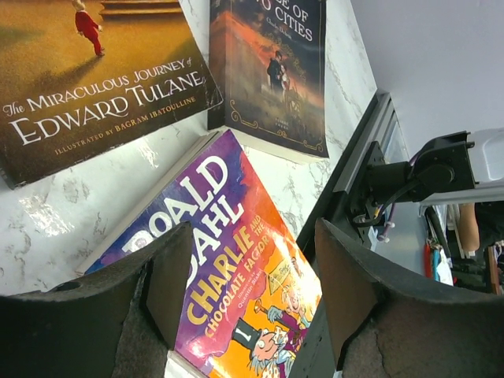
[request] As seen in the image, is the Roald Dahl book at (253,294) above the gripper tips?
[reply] No.
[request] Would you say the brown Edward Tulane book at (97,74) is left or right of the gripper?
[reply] For the brown Edward Tulane book at (97,74), it's left.
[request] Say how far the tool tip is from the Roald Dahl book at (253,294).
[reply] Distance is 10.8 cm.
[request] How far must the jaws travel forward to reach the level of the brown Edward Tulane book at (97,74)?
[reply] About 6.8 cm along the axis.
